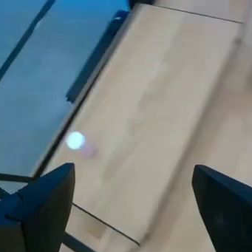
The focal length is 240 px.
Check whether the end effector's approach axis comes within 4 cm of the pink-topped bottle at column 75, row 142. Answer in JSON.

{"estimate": false}

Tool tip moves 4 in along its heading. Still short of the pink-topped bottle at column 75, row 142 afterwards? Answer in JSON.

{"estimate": true}

